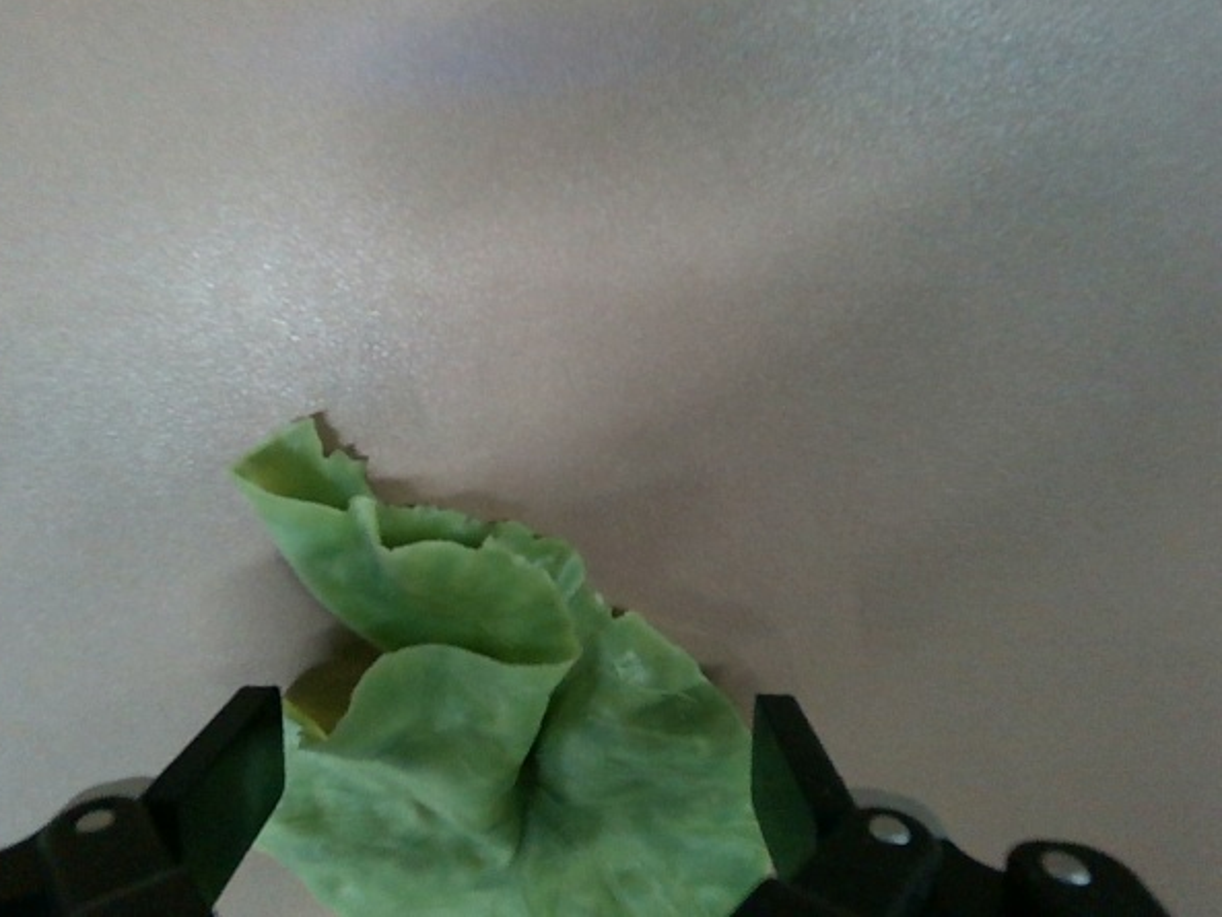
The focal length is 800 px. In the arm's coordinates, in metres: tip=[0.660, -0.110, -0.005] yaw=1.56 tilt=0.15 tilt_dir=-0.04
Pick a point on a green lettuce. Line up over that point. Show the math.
Green lettuce: pixel (524, 757)
Where the gripper would land: (518, 733)
Offset right in the picture: about 0.002 m
Offset up in the picture: about 0.003 m
Picture right, in the arm's axes = (cos(yaw), sin(yaw)) = (cos(1.56), sin(1.56)) = (0.011, 1.000)
Picture up, in the arm's axes = (-sin(yaw), cos(yaw)) = (-1.000, 0.011)
Move = offset right * picture right + offset up * picture up = 0.002 * (0.011, 1.000) + 0.003 * (-1.000, 0.011) = (-0.003, 0.002) m
Target = tip + move = (0.660, -0.110) + (-0.003, 0.002) = (0.657, -0.108) m
Distance to move = sqrt((-0.003)^2 + 0.002^2) = 0.004 m
Already lined up (within 0.02 m)? 0.004 < 0.02, so yes
